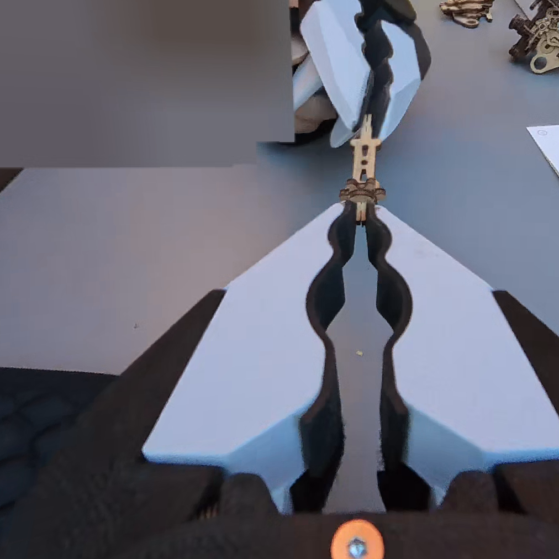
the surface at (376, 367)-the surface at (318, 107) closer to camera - the surface at (376, 367)
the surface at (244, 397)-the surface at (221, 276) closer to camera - the surface at (244, 397)
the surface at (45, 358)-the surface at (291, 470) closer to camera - the surface at (291, 470)
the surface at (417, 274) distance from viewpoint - 9.6 centimetres
